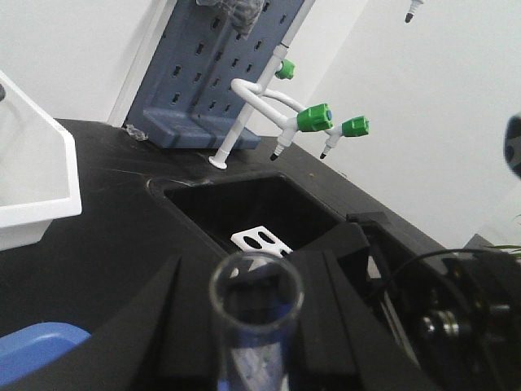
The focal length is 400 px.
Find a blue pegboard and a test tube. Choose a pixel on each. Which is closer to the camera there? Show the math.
Blue pegboard: pixel (204, 74), depth ~ 84.6 cm
Test tube: pixel (253, 349), depth ~ 8.3 cm
Compare the depths: 8.3 < 84.6
Closer to the camera: test tube
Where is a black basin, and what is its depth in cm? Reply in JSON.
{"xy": [244, 199], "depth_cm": 83.4}
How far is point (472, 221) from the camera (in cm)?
115.6
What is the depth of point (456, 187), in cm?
116.7
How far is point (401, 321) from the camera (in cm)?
15.4
